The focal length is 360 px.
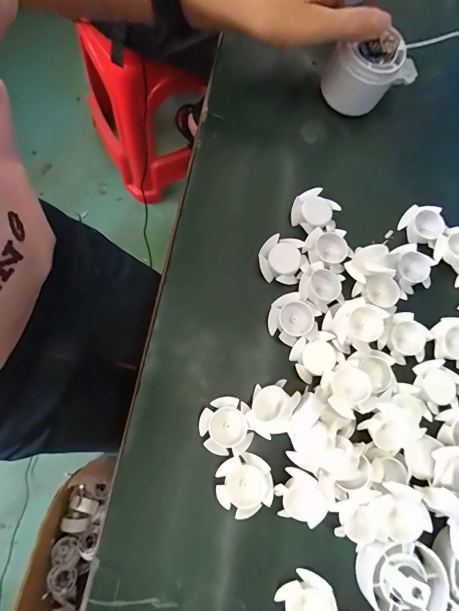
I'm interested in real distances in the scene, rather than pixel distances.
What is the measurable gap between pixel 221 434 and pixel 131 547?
0.099 m

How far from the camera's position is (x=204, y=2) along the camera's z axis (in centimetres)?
28.1

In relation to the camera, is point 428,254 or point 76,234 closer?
point 428,254

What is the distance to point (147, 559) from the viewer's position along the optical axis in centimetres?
25.7

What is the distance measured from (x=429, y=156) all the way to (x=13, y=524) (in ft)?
3.696

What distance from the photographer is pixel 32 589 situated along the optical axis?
674mm

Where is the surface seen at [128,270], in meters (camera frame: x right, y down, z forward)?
(-0.142, -0.050, 0.514)

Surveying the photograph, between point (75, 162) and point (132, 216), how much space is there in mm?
224

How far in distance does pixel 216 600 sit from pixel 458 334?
10.70 inches

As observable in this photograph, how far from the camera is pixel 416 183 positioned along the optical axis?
0.437 meters

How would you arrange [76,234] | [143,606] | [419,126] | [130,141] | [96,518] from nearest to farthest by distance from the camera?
[143,606] < [419,126] < [76,234] < [96,518] < [130,141]

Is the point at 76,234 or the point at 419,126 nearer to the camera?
the point at 419,126

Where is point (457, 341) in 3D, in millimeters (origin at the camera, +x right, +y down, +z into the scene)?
(189, 30, 301)

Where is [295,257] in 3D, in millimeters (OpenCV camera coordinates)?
(53, -39, 296)

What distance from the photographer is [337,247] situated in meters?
0.312

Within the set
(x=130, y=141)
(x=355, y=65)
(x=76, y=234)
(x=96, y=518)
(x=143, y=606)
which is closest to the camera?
(x=143, y=606)

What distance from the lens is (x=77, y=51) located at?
976mm

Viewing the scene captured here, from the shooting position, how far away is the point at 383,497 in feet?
0.814

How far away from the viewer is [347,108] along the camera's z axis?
339mm

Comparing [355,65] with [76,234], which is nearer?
[355,65]

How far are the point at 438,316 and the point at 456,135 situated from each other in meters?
0.224

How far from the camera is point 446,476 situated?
0.831ft

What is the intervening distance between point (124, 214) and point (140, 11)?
0.856 metres
